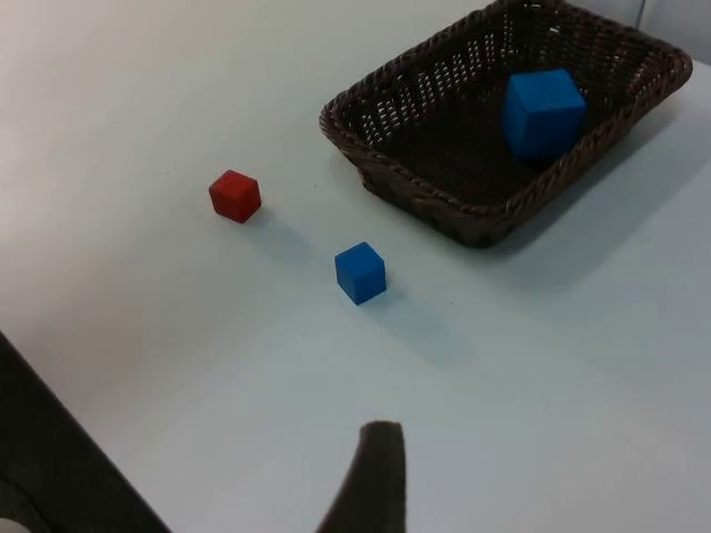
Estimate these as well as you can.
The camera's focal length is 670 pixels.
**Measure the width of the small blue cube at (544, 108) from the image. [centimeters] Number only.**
6.7

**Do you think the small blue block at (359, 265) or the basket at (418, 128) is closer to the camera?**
small blue block

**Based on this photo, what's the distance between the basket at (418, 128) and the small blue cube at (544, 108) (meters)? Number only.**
0.120

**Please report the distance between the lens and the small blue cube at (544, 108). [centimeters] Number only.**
54.1

